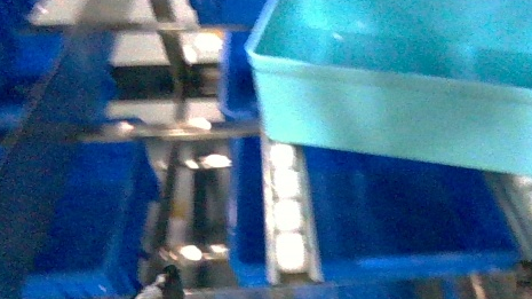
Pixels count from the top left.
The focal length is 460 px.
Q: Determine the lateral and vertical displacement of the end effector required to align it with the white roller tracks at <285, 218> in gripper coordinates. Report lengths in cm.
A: Go 3.0 cm to the left and 16.4 cm down.
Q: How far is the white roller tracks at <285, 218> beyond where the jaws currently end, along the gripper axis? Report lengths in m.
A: Still 0.247 m.
